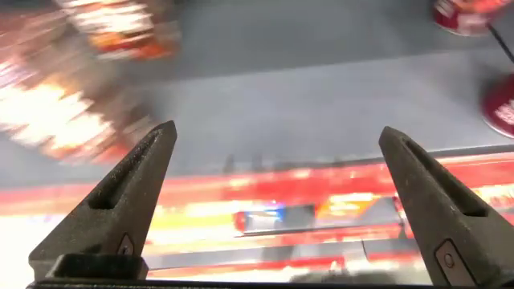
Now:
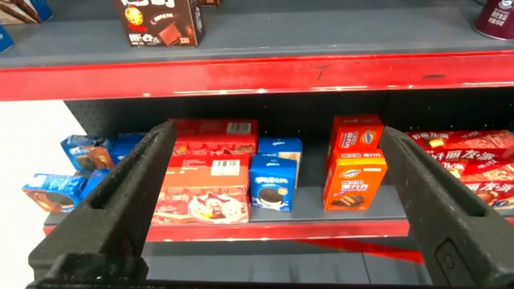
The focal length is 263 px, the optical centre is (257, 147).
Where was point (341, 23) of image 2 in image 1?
[320, 99]
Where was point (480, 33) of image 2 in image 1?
[488, 124]
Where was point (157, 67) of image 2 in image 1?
hidden
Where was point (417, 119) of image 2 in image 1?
hidden
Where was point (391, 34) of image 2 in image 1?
[378, 124]
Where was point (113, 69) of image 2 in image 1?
[60, 195]
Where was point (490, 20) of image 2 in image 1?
[502, 111]
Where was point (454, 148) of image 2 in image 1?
hidden
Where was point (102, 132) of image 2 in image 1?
hidden
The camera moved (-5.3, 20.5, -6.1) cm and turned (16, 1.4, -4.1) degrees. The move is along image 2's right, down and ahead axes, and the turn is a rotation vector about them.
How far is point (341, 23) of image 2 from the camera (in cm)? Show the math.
Match in image 1: (320, 99)
Lens distortion: small
Corrected for the turn = (320, 99) rotated by (-16, -1.4, 4.1) degrees = (313, 177)
Shift in y = 177 − 23 = 154 px
Pixels from centre = 177 − 147 = 30 px
Depth = (focal length × move down − pixels from centre × move ahead) ÷ shift = (263 × 20.5 − 30 × (-6.1)) ÷ 154 = (5391.5 − (-183)) ÷ 154 = 5574.5 ÷ 154 = 36.2 cm
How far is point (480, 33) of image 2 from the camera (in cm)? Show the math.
Match in image 1: (488, 124)
Lens distortion: small
Corrected for the turn = (488, 124) rotated by (-16, -1.4, 4.1) degrees = (480, 214)
Shift in y = 214 − 33 = 181 px
Pixels from centre = 214 − 147 = 67 px
Depth = (focal length × move down − pixels from centre × move ahead) ÷ shift = (263 × 20.5 − 67 × (-6.1)) ÷ 181 = (5391.5 − (-408.7)) ÷ 181 = 5800.2 ÷ 181 = 32.0 cm
